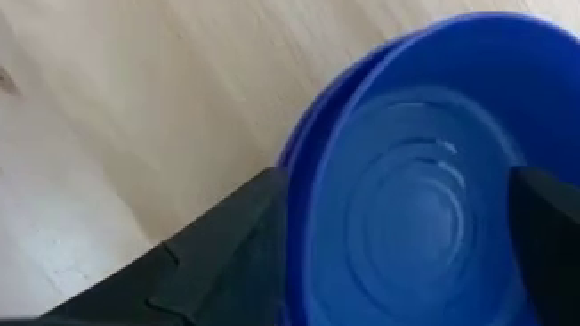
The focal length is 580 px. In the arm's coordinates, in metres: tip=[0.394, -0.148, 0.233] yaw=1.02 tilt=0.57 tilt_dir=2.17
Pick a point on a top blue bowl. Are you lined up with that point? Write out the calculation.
Top blue bowl: at (488, 97)
Spot straight below the gripper: (334, 199)
Offset right in the image ≈ 0.049 m
Offset up in the image ≈ 0.033 m
Image right, in the arm's axes = (cos(yaw), sin(yaw)) = (cos(1.02), sin(1.02)) = (0.523, 0.852)
Image up, in the arm's axes = (-sin(yaw), cos(yaw)) = (-0.852, 0.523)
Move = offset right · image right + offset up · image up = 0.049 · (0.523, 0.852) + 0.033 · (-0.852, 0.523) = (-0.002, 0.059) m
Target = tip + move = (0.394, -0.148) + (-0.002, 0.059) = (0.392, -0.089) m
Length of the move = √((-0.002)² + 0.059²) = 0.059 m
Lined up (within 0.02 m)? 0.059 ≥ 0.02, so no
